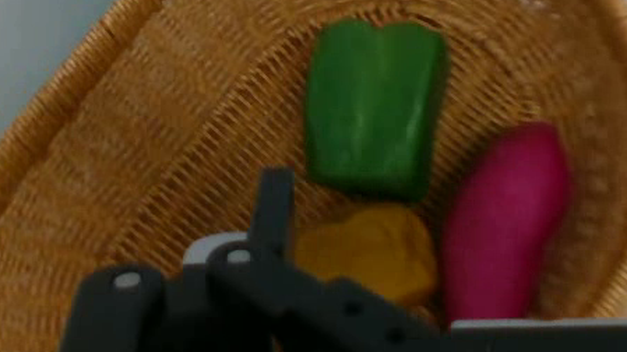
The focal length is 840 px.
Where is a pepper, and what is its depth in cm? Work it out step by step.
Position in the image: (373, 105)
Edges: (359, 197), (384, 26)
Size in pixels = √((384 − 359)² + (197 − 26)²) = 173 px
Physical size ≈ 8.0 cm
Distance = focal length × physical size ÷ size in pixels = 840 × 8.0 ÷ 173 = 38.8 cm
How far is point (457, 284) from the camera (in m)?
0.370
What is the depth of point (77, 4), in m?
0.700
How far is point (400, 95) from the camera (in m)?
0.376
